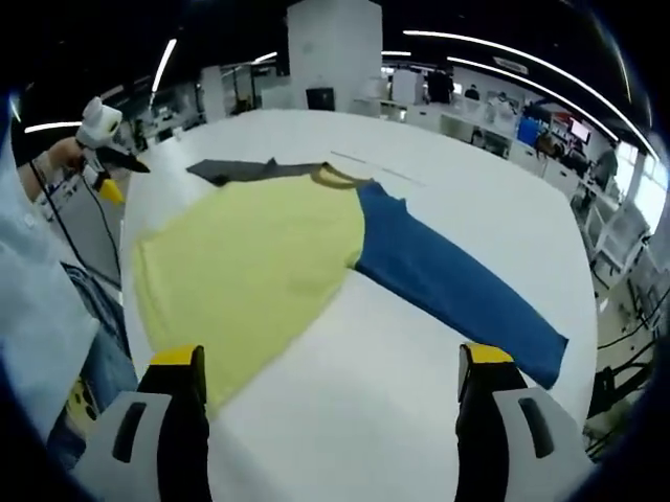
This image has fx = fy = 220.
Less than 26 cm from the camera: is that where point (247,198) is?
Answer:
no
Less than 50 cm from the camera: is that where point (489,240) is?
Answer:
yes
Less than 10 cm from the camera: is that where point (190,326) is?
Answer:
no
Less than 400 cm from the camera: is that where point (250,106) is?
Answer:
no
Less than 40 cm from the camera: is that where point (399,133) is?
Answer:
no
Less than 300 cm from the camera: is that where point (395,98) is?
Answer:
yes
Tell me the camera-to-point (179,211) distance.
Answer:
Point (179,211) appears at a camera distance of 37.8 cm.
